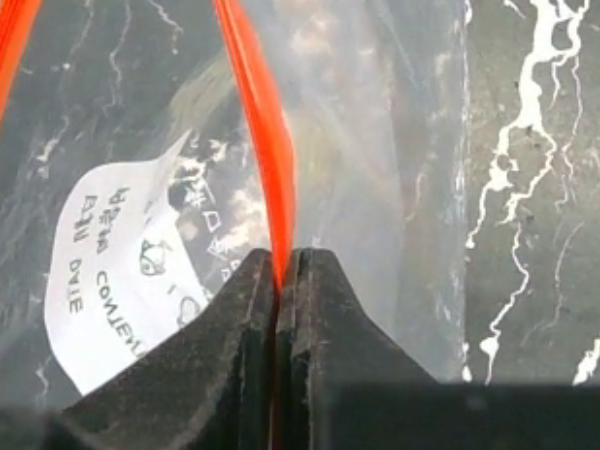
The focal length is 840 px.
I want to know how far the spot at pixel column 251, row 132 is from the camera. (Unit: millimetres) Just the number. Answer: 355
I want to know how far the spot at pixel column 416, row 330 is from the camera. (Unit: millimetres) Just the number. Answer: 355
I want to know how far the spot at pixel column 571, row 307 is from the camera. (Unit: millimetres) Just the number. Answer: 346
